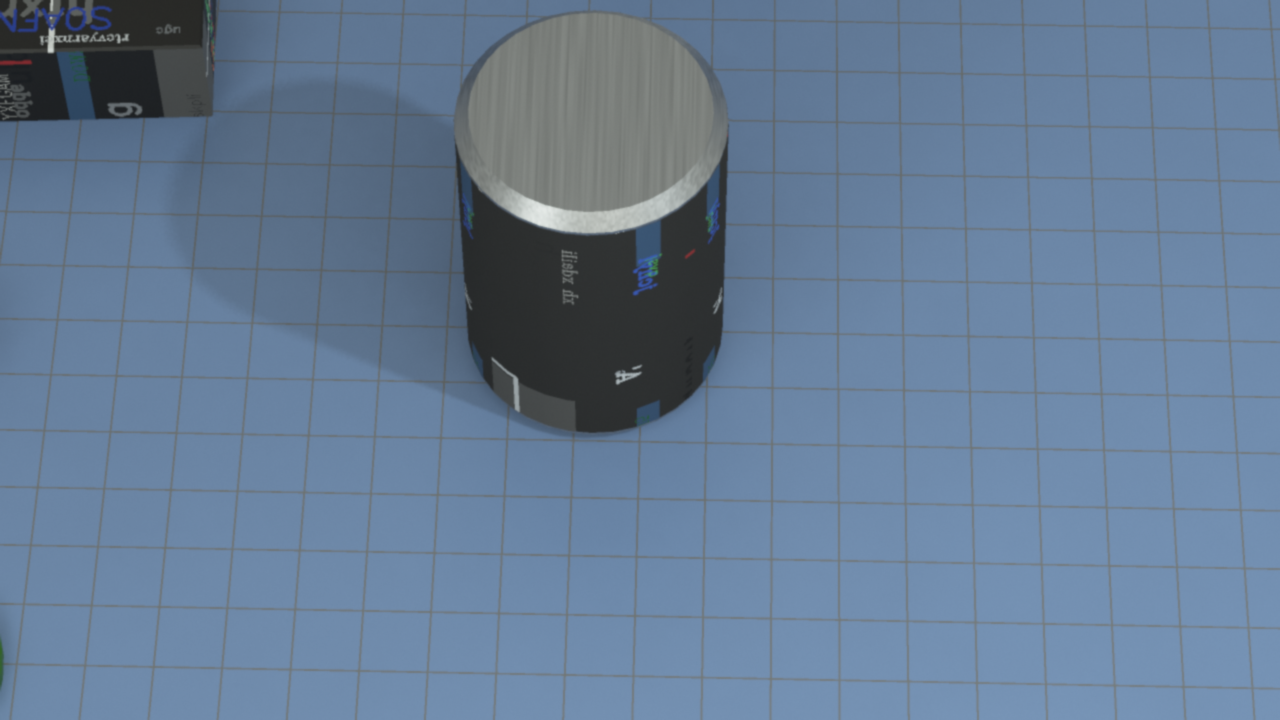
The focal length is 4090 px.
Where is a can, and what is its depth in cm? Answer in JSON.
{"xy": [593, 219], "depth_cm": 108.1}
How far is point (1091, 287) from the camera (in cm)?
119.9
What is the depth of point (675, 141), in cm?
109.2
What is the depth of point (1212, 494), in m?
1.161
